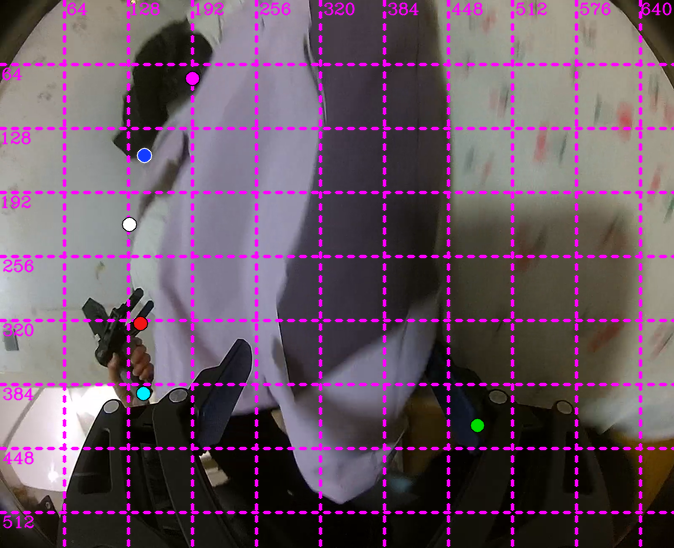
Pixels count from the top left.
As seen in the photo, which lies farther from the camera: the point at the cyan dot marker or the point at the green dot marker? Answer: point at the cyan dot marker
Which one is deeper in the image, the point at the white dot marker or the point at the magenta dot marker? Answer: point at the white dot marker
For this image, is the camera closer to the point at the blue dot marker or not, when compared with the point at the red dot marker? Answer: Nope
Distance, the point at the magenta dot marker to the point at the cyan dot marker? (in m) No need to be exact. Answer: 0.90
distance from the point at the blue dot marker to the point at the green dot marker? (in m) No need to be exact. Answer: 1.19
